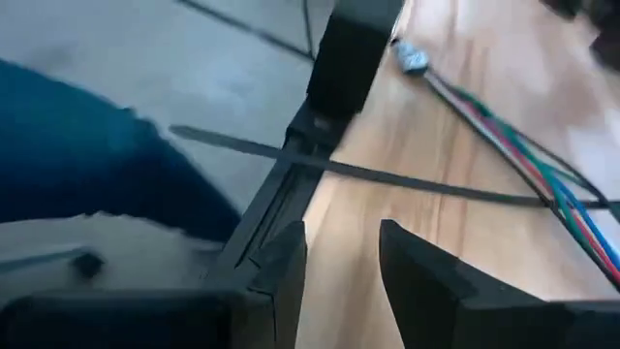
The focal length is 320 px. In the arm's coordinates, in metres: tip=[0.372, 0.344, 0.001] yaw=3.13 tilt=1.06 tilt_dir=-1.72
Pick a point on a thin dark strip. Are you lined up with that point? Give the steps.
Thin dark strip: at (519, 200)
Going straight down, the gripper lands at: (333, 243)
Error right in the image ≈ 0.100 m
Error up in the image ≈ 0.035 m
Image right, in the arm's axes = (cos(yaw), sin(yaw)) = (cos(3.13), sin(3.13)) = (-1.000, 0.012)
Image up, in the arm's axes = (-sin(yaw), cos(yaw)) = (-0.012, -1.000)
Move = error right * image right + error up * image up = 0.100 * (-1.000, 0.012) + 0.035 * (-0.012, -1.000) = (-0.100, -0.034) m
Goal = tip + move = (0.372, 0.344) + (-0.100, -0.034) = (0.272, 0.310) m
Length of the move = sqrt((-0.100)^2 + (-0.034)^2) = 0.106 m
Lined up (within 0.02 m)? 0.106 >= 0.02, so no
